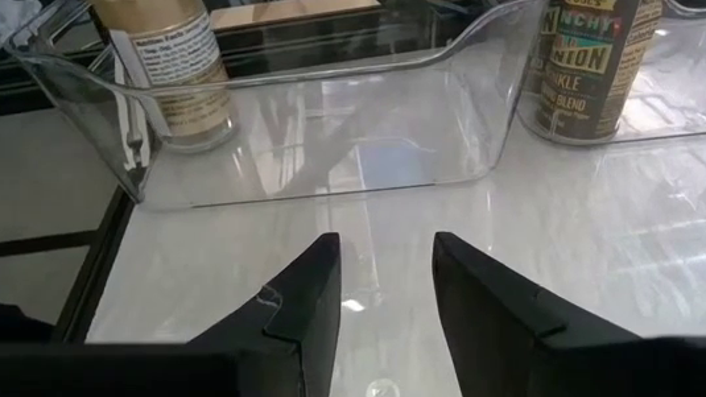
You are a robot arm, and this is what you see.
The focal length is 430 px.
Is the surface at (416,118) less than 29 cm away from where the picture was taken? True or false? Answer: true
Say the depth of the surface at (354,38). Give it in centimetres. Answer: I'd estimate 38 cm.
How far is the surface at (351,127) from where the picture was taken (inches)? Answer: That's 9 in.
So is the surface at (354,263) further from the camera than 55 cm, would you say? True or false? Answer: false
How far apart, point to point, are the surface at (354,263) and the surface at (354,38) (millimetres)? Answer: Straight line: 235 mm.
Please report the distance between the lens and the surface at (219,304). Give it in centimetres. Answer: 21 cm or so.
